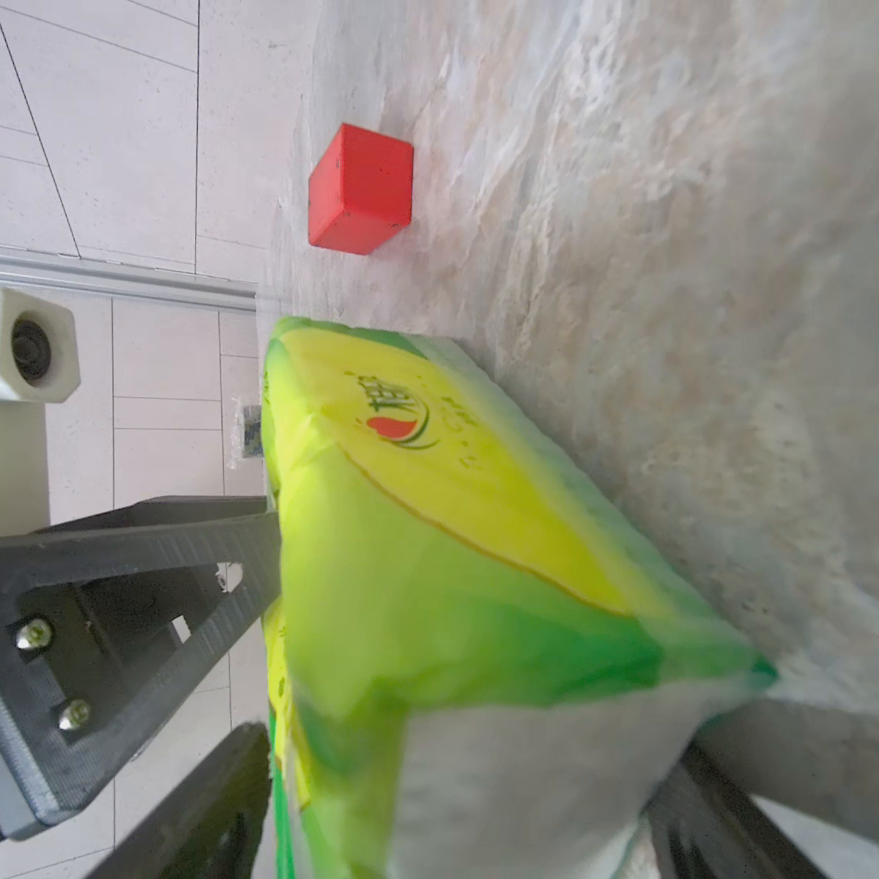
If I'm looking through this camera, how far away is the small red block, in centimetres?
19.5 cm.
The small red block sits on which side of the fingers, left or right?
Left.
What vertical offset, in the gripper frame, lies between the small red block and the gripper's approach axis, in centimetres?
Up by 9.4 cm.
